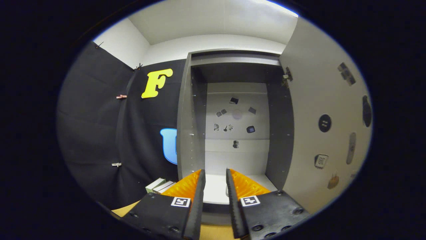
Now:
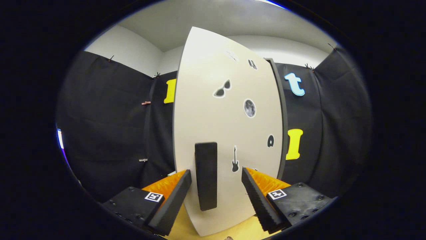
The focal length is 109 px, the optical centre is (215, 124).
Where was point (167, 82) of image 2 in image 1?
[149, 74]
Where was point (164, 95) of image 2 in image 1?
[142, 89]
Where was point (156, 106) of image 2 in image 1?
[133, 101]
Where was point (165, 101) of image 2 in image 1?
[143, 95]
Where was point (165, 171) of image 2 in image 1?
[142, 177]
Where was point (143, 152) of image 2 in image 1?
[116, 155]
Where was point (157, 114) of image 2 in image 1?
[132, 110]
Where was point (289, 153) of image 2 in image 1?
hidden
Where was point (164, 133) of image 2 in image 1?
[138, 134]
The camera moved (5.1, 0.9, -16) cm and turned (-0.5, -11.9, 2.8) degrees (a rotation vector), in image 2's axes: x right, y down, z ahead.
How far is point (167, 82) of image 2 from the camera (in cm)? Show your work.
Match in image 1: (149, 74)
Lens distortion: too large to triangulate
Estimated depth ≈ 114.2 cm
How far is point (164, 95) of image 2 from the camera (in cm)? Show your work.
Match in image 1: (142, 89)
Lens distortion: too large to triangulate
Estimated depth ≈ 112.1 cm
